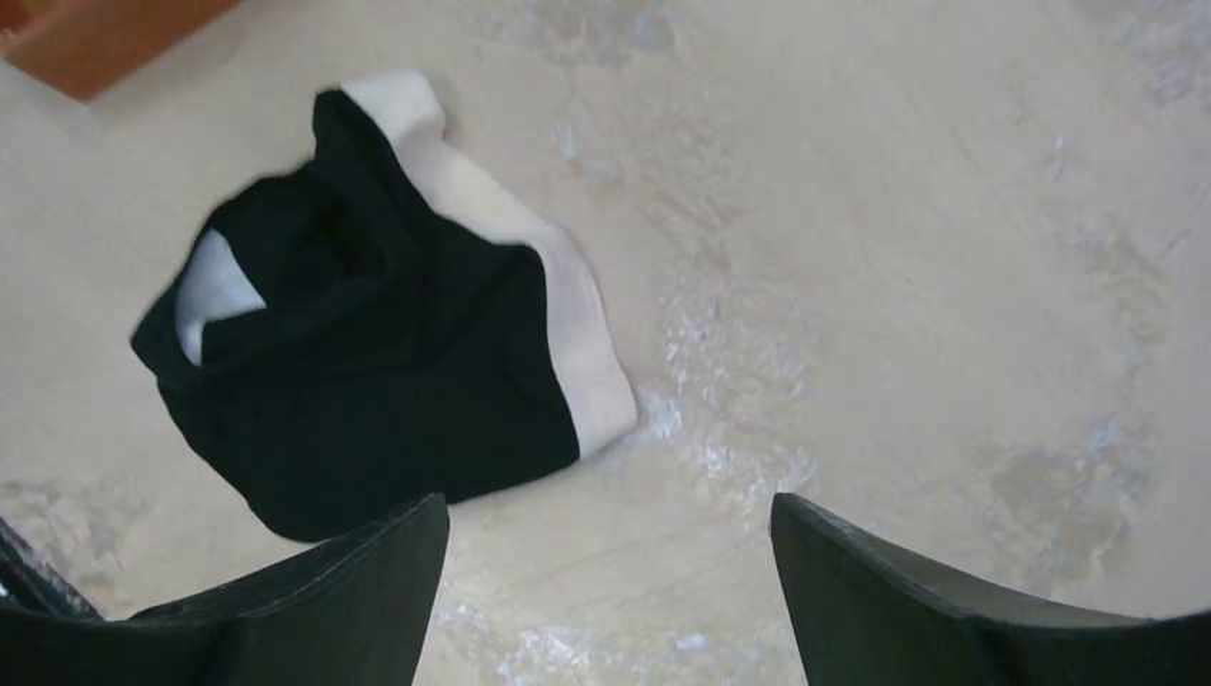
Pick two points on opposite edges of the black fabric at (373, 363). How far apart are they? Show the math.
True size: about 20.7 cm
Opposite edges: (211, 216), (508, 486)
Size in the image = sqrt((508 - 211)^2 + (486 - 216)^2) = 401 px
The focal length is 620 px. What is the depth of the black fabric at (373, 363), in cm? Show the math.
Distance from the camera = focal length * true size / size in the image = 620 * 20.7 / 401 = 32.0 cm
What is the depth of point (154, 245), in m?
0.33
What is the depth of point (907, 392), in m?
0.35
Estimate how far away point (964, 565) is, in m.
0.34
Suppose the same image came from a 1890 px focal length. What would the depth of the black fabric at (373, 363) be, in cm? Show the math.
Distance from the camera = focal length * true size / size in the image = 1890 * 20.7 / 401 = 97.6 cm
